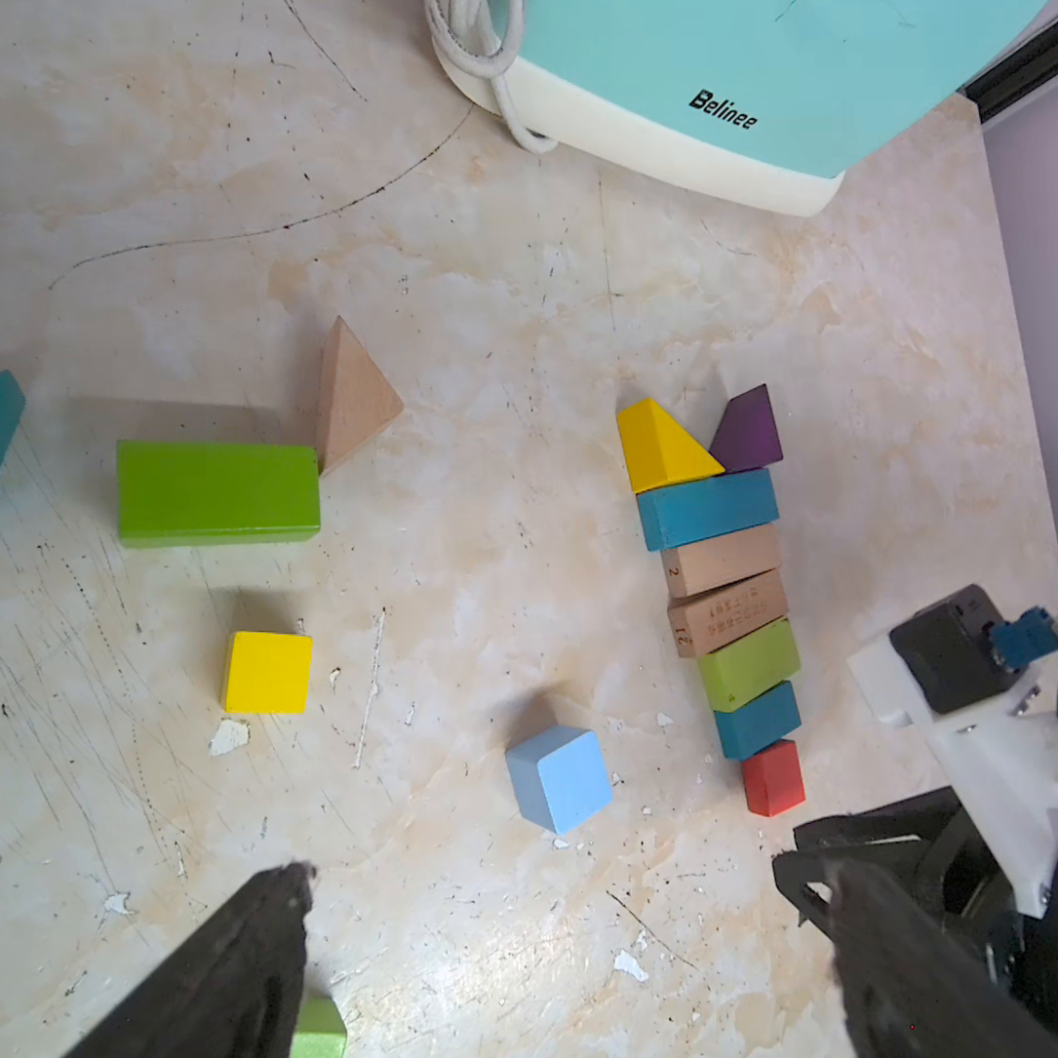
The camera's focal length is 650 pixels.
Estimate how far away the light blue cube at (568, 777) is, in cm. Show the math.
True span ≈ 3.9 cm
Edges: (514, 795), (603, 766)
Span in pixels = √((603 − 514)² + (795 − 766)²) = 94 px
Depth = focal length × true span ÷ span in pixels = 650 × 3.9 ÷ 94 = 27.0 cm
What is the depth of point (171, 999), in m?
0.070
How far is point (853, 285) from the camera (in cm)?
47.8
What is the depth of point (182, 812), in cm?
22.2
